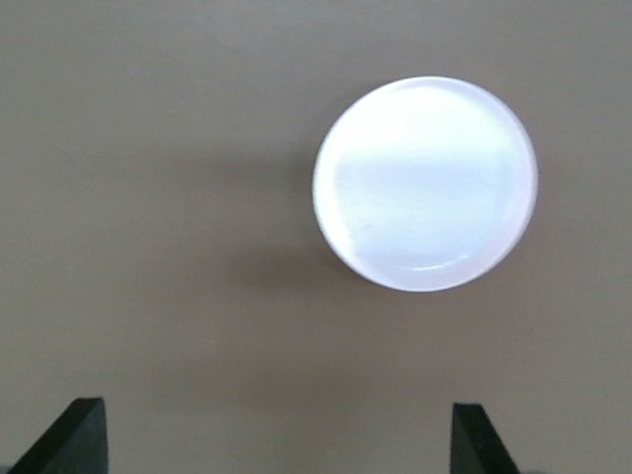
(1) What distance is the spot at pixel (108,43) from the camera at?
Solution: 18.6 in from the camera.
(2) How far is the spot at pixel (306,301) from me, looking through this camera?
Solution: 21.1 in or so.
(3) depth from camera for the spot at pixel (189,289)
Solution: Its depth is about 21.0 in.
